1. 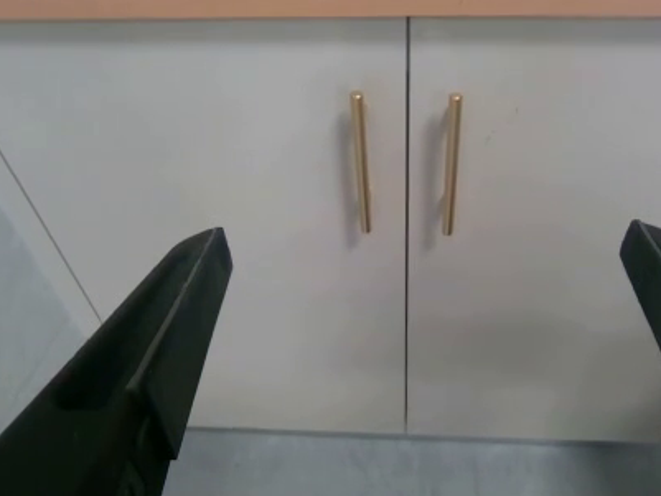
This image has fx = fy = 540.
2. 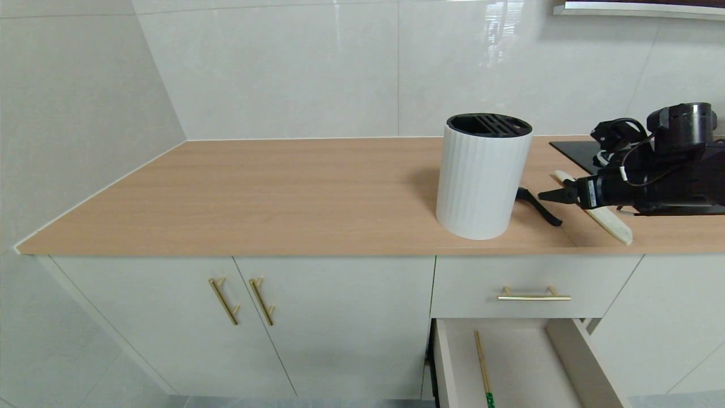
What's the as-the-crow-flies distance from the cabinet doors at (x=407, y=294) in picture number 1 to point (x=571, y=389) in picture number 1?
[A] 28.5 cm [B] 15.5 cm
[A]
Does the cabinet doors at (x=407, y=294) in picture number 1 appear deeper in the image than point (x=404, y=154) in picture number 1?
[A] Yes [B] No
[A]
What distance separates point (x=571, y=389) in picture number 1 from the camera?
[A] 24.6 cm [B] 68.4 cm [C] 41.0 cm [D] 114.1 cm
[B]
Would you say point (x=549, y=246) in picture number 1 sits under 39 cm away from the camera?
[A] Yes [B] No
[B]
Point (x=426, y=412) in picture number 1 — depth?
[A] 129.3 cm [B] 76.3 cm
[B]
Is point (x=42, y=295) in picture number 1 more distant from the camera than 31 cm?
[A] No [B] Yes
[B]
